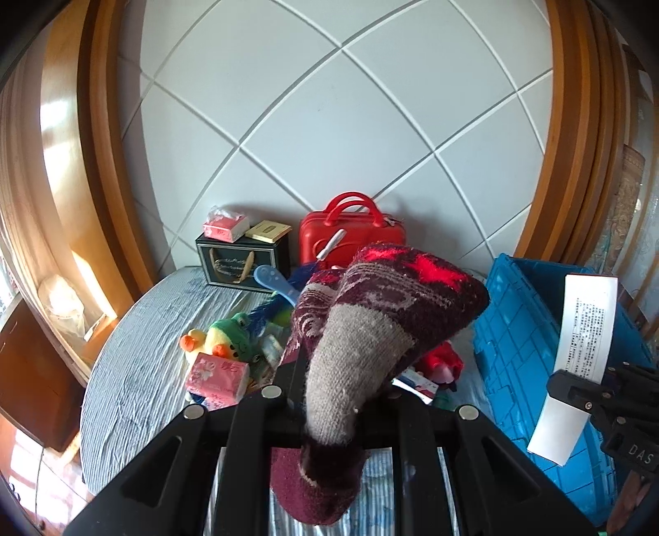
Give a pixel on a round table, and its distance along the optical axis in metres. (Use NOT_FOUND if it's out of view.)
(136, 371), 0.525 metres

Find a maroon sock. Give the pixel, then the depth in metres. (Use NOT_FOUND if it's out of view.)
(371, 321), 0.084 metres

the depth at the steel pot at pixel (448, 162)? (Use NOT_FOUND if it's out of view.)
NOT_FOUND

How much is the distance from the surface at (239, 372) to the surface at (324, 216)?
The straight-line distance between the surface at (239, 372) and the surface at (324, 216) is 0.460 metres.

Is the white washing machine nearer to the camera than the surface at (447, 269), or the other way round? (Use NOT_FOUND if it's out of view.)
NOT_FOUND

